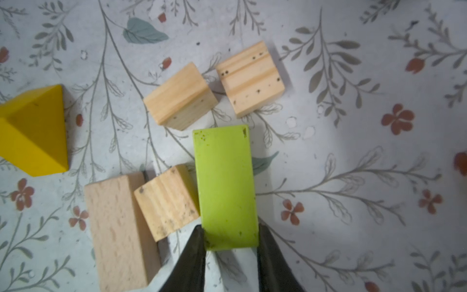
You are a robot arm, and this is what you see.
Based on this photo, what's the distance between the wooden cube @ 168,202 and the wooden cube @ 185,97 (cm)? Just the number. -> 5.5
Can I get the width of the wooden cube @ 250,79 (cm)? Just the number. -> 2.9
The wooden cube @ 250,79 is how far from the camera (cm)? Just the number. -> 8.9
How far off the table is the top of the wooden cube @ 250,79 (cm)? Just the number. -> 1.5
